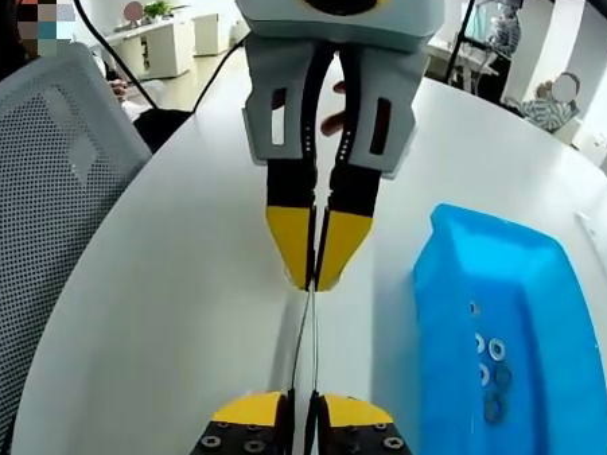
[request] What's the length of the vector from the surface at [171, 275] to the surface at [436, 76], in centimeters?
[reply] It's about 290.7 centimeters.
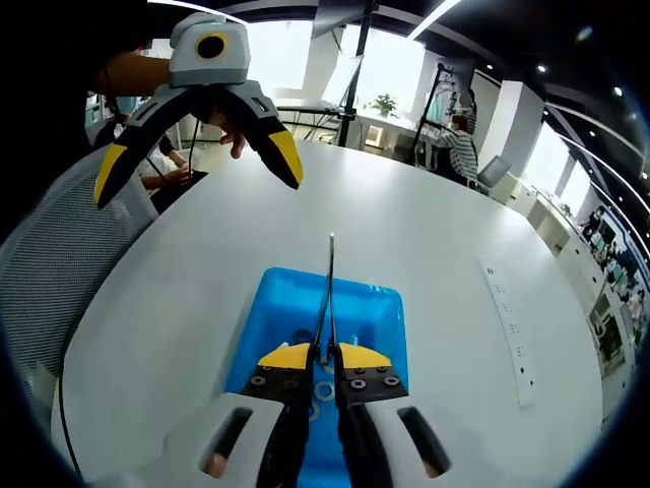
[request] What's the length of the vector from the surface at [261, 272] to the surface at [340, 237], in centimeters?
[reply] It's about 12.9 centimeters.
